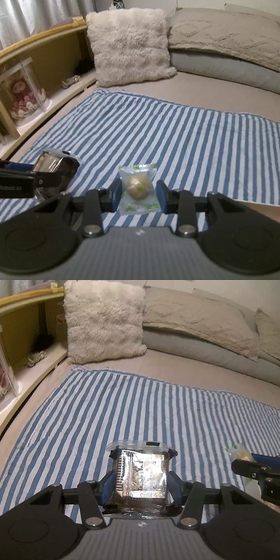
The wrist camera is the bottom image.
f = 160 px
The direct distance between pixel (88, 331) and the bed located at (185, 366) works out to 42.7 centimetres.
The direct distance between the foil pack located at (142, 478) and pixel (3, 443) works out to 35.3 centimetres.
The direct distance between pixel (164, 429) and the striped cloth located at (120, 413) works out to 11.0 centimetres.
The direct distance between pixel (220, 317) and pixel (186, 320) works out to 22.6 centimetres.
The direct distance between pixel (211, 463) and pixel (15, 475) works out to 40.4 centimetres.
